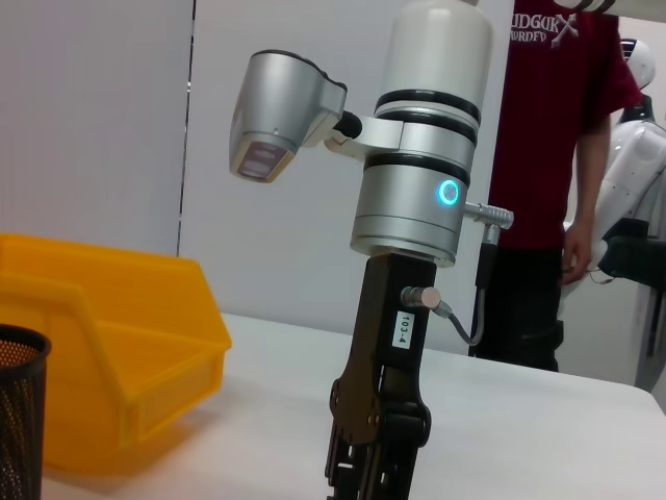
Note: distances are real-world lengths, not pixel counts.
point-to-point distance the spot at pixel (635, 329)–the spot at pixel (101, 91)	1833 millimeters.
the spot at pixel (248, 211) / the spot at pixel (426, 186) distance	524 millimeters.
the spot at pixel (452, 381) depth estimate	653 millimeters.
